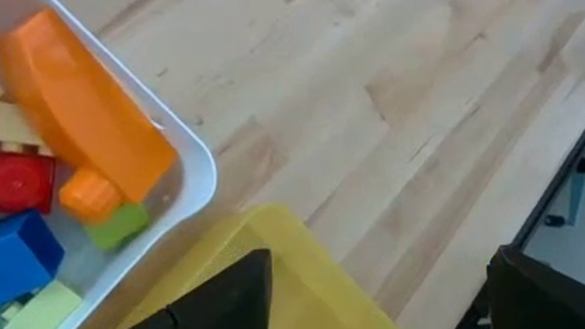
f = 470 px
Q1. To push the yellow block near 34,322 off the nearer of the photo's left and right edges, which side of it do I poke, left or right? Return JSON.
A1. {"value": "right"}

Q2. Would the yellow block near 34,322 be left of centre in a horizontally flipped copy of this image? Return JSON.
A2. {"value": "no"}

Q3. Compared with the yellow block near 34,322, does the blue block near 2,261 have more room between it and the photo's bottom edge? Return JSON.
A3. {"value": "yes"}

